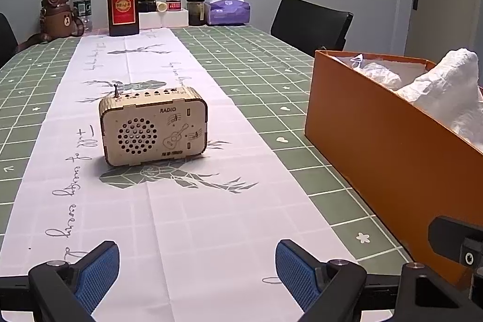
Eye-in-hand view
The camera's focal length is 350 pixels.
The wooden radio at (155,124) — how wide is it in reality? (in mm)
Maybe 76 mm.
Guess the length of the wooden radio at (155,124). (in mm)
I'd say 113 mm.
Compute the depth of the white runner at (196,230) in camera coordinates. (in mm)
Somewhere near 297 mm.
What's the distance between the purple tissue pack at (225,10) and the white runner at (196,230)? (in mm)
Straight line: 1017 mm.
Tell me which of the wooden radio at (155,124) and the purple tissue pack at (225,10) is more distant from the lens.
Farther: the purple tissue pack
